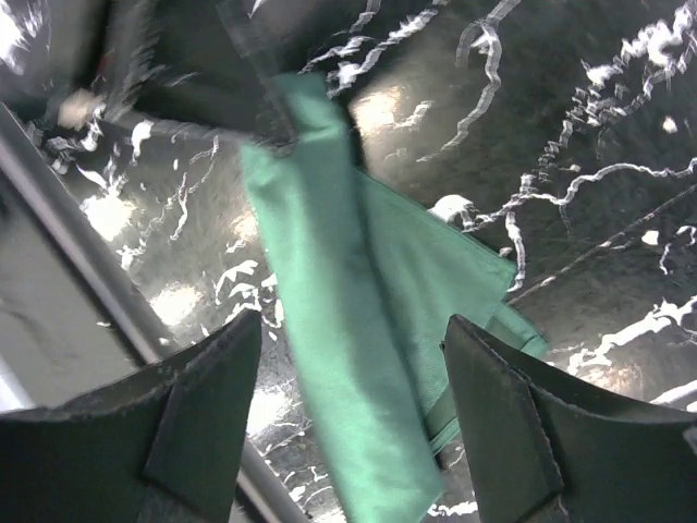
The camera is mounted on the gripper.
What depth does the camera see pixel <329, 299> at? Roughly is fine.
I'd say 211mm.
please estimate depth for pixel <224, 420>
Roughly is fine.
110mm or so.
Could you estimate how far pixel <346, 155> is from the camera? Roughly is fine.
I'd say 218mm.
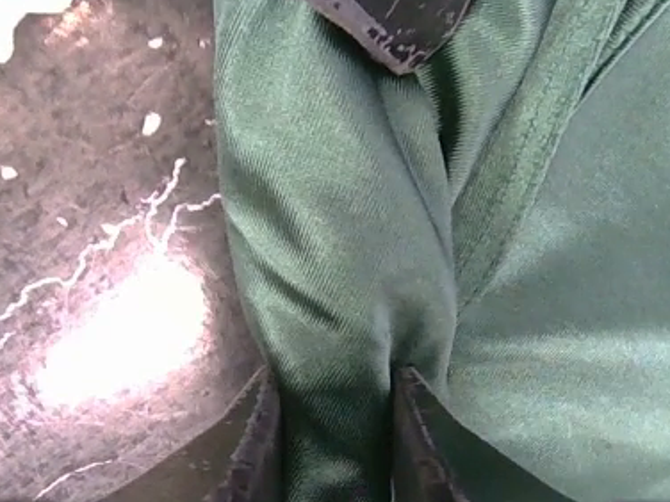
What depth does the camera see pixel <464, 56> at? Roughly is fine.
I'd say 126mm.
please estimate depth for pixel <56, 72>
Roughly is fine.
137mm or so.
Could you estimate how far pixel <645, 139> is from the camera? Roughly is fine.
I'd say 142mm.
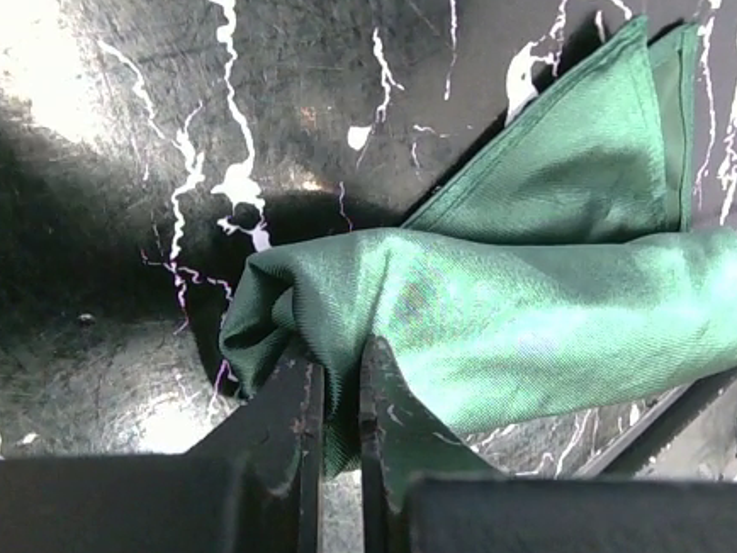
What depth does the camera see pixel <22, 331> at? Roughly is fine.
I'd say 118mm.
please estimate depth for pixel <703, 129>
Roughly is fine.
257mm or so.
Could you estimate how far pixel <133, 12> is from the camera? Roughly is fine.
I'd say 109mm.
